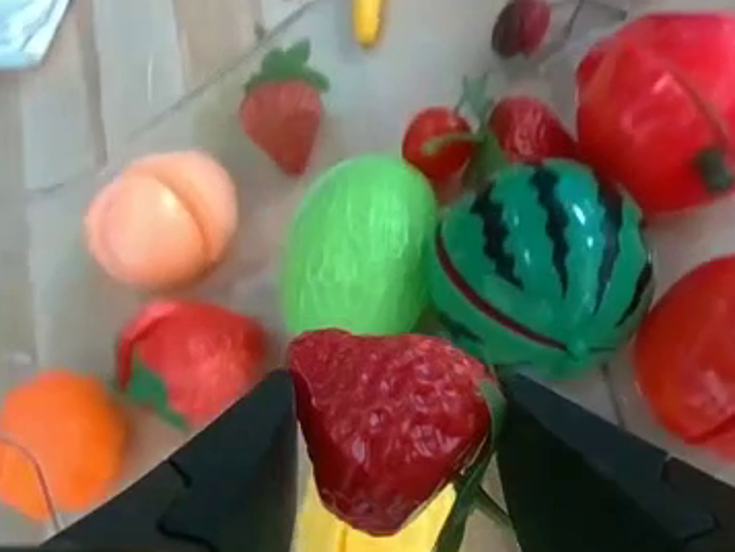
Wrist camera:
distance the red strawberry at [392, 425] and the striped watermelon at [542, 268]
I need it in cm. 8.7
How far is the lime-green fruit at [357, 246] from where the picture was taken, in cm? 19.7
Need to know the nearer one: the striped watermelon at [542, 268] or the red strawberry at [392, 425]. red strawberry
Which one is deeper in the image, the spot at [369, 114] or the spot at [27, 130]? spot at [27, 130]
The spot at [141, 513] — depth, in cm? 6.1
Would you say the spot at [563, 116] lies more than 10 centimetres from where the camera is? Yes
Please determine how far apart the spot at [182, 466] and the lime-green fruit at [357, 246] are. I need it in cm. 13.1
